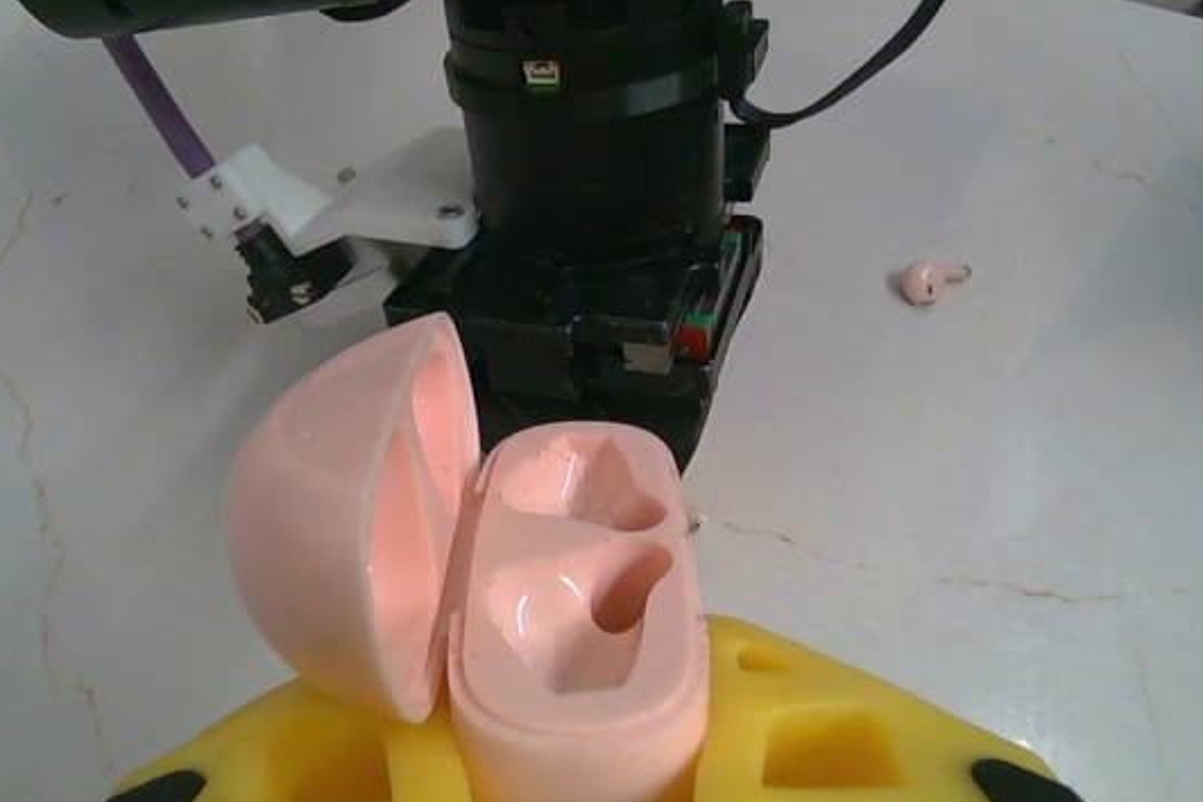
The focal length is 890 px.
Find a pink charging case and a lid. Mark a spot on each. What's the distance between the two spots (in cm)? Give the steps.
Pink charging case: pixel (535, 578), depth ~ 7.7 cm
Lid: pixel (354, 476), depth ~ 6.4 cm
Offset across the image ~ 1.6 cm
Depth offset = 7.7 - 6.4 = 1.3 cm
Distance = sqrt(offset across the image**2 + depth offset**2) = sqrt(1.6**2 + 1.3**2) = 2.1 cm
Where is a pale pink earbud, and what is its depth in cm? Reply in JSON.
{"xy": [923, 284], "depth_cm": 33.2}
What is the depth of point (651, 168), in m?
0.177
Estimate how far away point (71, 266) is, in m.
0.308
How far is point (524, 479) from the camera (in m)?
0.090
